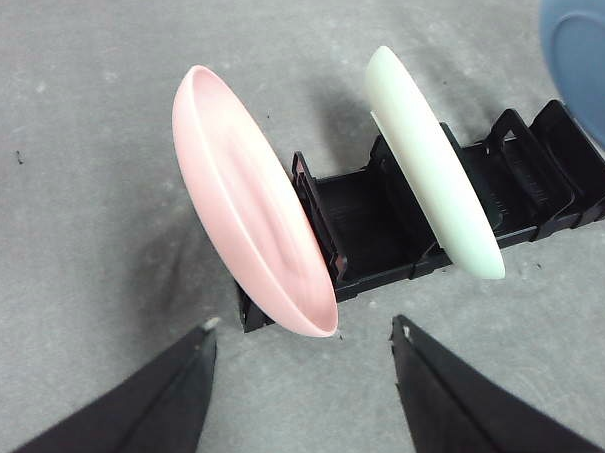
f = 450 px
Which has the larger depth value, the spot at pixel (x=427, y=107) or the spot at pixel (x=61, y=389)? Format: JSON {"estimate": "spot at pixel (x=61, y=389)"}
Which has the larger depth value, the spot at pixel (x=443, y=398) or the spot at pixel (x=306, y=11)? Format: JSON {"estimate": "spot at pixel (x=306, y=11)"}
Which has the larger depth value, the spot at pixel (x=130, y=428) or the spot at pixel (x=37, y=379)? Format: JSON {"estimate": "spot at pixel (x=37, y=379)"}
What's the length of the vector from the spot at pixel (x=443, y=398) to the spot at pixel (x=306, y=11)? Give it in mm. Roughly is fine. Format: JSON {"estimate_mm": 570}
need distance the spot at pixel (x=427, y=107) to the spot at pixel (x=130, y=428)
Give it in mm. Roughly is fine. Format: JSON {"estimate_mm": 244}
